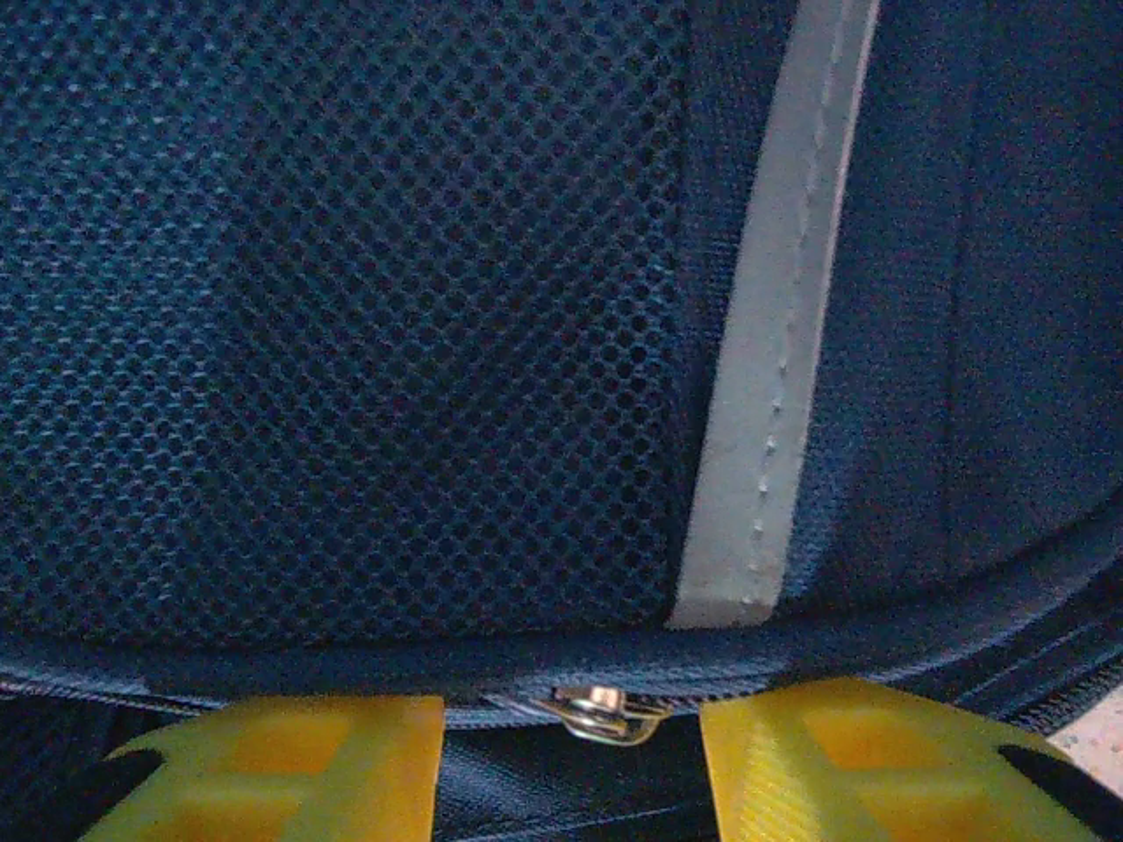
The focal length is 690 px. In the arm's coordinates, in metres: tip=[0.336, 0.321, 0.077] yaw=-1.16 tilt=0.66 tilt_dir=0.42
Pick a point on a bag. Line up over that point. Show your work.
Bag: pixel (427, 323)
Where the gripper would land: (574, 683)
Offset right in the image ≈ -0.016 m
Offset up in the image ≈ 0.043 m
Image right, in the arm's axes = (cos(yaw), sin(yaw)) = (cos(-1.16), sin(-1.16)) = (0.399, -0.917)
Image up, in the arm's axes = (-sin(yaw), cos(yaw)) = (0.917, 0.399)
Move = offset right * image right + offset up * image up = -0.016 * (0.399, -0.917) + 0.043 * (0.917, 0.399) = (0.033, 0.032) m
Goal = tip + move = (0.336, 0.321) + (0.033, 0.032) = (0.369, 0.353) m
Distance to move = sqrt(0.033^2 + 0.032^2) = 0.046 m
Already lined up (within 0.02 m)? 0.046 >= 0.02, so no
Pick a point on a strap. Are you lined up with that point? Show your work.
Strap: pixel (734, 553)
Where the gripper would land: (574, 683)
Offset right in the image ≈ 0.018 m
Offset up in the image ≈ 0.016 m
Image right, in the arm's axes = (cos(yaw), sin(yaw)) = (cos(-1.16), sin(-1.16)) = (0.399, -0.917)
Image up, in the arm's axes = (-sin(yaw), cos(yaw)) = (0.917, 0.399)
Move = offset right * image right + offset up * image up = 0.018 * (0.399, -0.917) + 0.016 * (0.917, 0.399) = (0.022, -0.010) m
Goal = tip + move = (0.336, 0.321) + (0.022, -0.010) = (0.358, 0.311) m
Distance to move = sqrt(0.022^2 + (-0.010)^2) = 0.024 m
Lined up (within 0.02 m)? 0.024 >= 0.02, so no
